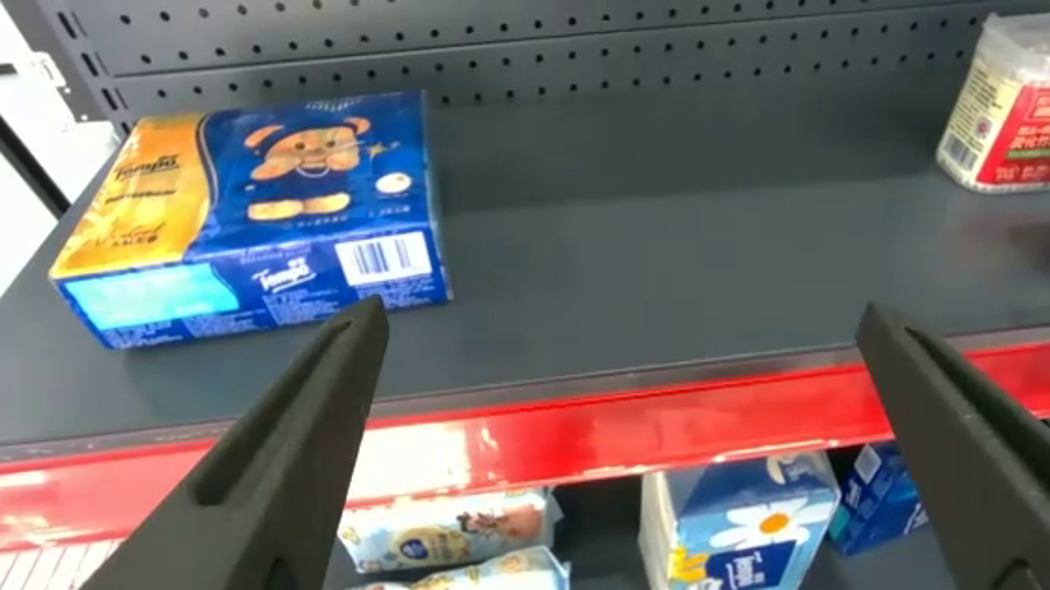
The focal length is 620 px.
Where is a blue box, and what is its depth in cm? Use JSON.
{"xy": [259, 221], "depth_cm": 26.9}
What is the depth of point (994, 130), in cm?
35.0
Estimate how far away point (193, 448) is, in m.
0.25
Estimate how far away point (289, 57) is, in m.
0.43
